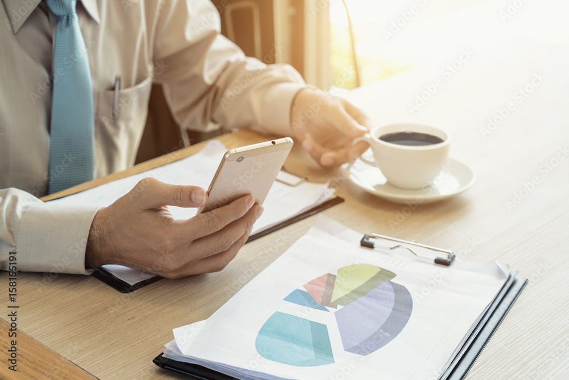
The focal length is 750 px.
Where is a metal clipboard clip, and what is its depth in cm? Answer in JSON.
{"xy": [435, 258], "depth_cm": 76.8}
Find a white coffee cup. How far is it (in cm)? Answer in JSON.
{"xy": [407, 155], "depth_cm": 87.5}
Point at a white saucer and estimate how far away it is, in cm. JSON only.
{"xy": [425, 194], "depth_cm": 89.5}
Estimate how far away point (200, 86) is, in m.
1.22
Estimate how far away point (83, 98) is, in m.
0.96
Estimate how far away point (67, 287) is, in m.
0.75
